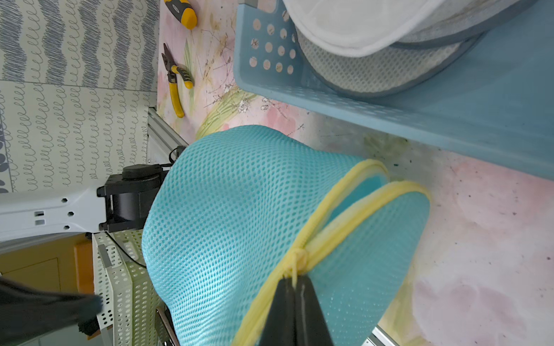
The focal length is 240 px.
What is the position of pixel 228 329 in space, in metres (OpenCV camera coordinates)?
(-0.023, 0.070, 0.123)

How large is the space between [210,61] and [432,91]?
0.348m

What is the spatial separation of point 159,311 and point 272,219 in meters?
0.697

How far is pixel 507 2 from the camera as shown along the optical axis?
0.402ft

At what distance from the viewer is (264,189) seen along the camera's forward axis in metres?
0.139

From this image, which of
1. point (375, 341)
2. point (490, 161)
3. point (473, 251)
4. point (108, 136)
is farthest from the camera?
point (108, 136)

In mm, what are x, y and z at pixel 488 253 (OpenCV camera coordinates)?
(153, 54, 167)

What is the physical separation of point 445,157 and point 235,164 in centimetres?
15.9

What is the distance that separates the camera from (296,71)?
253 mm

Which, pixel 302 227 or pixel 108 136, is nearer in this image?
pixel 302 227

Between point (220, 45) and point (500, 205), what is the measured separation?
392 mm

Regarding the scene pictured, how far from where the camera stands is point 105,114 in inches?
23.58

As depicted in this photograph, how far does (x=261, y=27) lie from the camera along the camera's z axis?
0.213 m

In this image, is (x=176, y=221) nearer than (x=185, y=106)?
Yes

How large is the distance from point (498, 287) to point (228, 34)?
40.7 centimetres

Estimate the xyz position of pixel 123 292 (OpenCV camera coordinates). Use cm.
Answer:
(-34.9, 25.2, 59.2)

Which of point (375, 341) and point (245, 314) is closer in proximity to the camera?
point (245, 314)

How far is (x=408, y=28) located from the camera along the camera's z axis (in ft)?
0.431

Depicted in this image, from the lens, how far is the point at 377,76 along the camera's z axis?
0.185 m

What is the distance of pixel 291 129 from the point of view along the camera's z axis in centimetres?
29.1

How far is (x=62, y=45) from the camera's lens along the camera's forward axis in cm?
49.4

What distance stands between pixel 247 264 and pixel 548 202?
0.616ft

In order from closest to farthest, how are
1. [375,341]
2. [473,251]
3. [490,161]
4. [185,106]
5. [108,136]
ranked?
[490,161] < [473,251] < [375,341] < [185,106] < [108,136]
